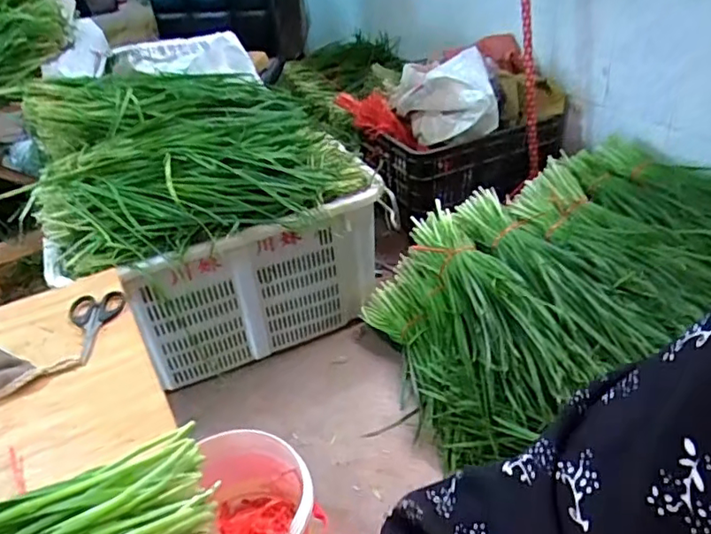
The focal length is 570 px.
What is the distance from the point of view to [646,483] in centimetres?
19.1

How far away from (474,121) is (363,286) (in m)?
0.673

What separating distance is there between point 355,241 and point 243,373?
40.2 cm

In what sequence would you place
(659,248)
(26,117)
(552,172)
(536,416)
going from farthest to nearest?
1. (552,172)
2. (659,248)
3. (26,117)
4. (536,416)

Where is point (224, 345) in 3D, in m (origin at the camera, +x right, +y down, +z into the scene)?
(-0.294, 0.175, 1.283)

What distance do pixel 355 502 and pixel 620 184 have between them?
1.048 meters

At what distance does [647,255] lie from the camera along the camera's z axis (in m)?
1.186

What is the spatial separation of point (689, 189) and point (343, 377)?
960 millimetres

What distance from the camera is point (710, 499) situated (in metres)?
0.178

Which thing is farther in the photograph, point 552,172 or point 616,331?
point 552,172

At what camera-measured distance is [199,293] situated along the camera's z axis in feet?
3.843

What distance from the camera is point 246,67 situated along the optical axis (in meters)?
1.495

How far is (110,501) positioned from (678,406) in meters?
0.381

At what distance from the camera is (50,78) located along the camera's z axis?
1199 millimetres

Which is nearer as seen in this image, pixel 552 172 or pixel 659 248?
pixel 659 248

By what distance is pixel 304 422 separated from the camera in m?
1.195

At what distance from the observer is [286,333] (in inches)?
53.49

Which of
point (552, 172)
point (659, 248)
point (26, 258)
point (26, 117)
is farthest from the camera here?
point (26, 258)

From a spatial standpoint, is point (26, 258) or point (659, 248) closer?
point (659, 248)

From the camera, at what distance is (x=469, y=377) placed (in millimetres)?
1085

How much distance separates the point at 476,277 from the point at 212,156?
56.4 centimetres

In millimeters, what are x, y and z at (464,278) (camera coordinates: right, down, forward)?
(218, 24, 1146)

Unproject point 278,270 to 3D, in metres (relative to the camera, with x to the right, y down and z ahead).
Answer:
(-0.167, 0.009, 1.240)
